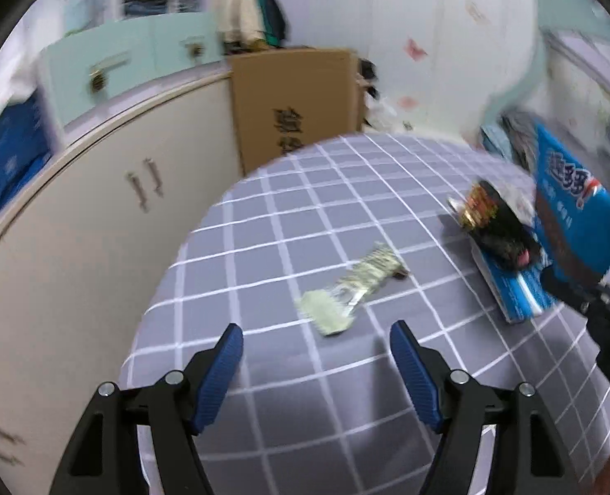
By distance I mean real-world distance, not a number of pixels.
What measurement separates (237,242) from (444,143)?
348 millimetres

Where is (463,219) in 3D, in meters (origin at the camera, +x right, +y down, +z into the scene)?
(0.113, -0.021, 0.156)

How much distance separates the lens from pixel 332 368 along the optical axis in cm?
11.9

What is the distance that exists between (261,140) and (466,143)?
45.54 inches

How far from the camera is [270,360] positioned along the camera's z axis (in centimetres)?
12.4

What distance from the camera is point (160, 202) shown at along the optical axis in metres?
0.63

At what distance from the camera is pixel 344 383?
11.3 centimetres

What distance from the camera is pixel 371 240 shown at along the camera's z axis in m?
0.18

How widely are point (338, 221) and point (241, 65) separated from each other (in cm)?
86.9

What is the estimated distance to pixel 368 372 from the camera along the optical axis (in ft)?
0.38

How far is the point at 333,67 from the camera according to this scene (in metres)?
0.68

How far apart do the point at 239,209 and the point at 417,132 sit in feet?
4.50

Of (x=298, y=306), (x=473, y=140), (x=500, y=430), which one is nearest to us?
(x=500, y=430)

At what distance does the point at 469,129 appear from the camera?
1.22m

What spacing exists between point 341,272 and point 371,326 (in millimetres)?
43

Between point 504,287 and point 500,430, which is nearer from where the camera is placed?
point 500,430

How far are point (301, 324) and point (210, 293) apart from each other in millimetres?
64

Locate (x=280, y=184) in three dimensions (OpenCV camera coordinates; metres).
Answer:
(-0.025, -0.062, 0.243)

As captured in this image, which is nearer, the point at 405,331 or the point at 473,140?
the point at 405,331

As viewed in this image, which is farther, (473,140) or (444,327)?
(473,140)

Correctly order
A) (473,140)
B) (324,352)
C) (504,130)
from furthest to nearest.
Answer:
(473,140) > (504,130) > (324,352)

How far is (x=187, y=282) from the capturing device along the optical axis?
16.3 centimetres

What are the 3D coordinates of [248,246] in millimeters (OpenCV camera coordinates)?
(-42, -1, 184)
